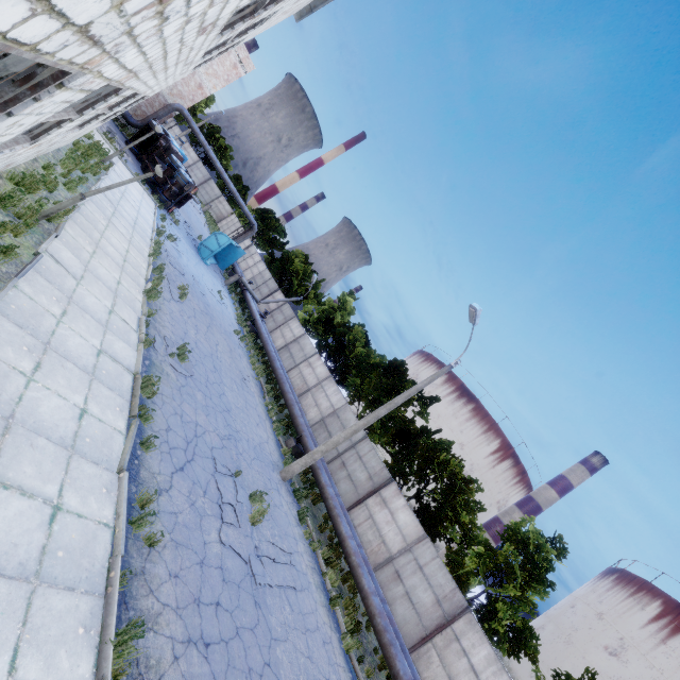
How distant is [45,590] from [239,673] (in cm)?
395

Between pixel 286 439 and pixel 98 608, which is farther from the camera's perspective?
pixel 286 439

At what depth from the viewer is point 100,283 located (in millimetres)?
9695

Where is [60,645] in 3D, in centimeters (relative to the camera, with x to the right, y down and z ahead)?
(-322, 351, 391)

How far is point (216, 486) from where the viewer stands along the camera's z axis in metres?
9.02

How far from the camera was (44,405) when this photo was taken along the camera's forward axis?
5.59m

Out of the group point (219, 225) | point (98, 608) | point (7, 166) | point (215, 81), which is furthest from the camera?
point (219, 225)

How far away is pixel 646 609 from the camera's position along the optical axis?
188ft

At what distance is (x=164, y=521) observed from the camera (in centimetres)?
655

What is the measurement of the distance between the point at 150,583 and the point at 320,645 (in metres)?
6.19

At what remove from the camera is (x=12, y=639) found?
356 cm

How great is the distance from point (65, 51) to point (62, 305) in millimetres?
7074

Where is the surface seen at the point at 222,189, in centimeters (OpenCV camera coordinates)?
(-2073, -2655, 6003)

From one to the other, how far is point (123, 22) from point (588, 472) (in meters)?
84.1

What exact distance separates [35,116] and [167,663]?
7.31 m

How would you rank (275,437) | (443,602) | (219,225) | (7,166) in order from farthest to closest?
(219,225) → (275,437) → (443,602) → (7,166)

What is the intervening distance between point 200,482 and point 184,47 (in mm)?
8676

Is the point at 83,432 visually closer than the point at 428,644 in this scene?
Yes

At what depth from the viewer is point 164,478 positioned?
7.28 meters

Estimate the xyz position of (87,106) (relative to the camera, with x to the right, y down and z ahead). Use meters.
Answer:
(-4.73, -4.37, 6.37)

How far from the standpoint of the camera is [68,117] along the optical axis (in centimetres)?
591

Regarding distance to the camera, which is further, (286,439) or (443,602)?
(286,439)

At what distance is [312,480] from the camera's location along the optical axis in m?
17.8
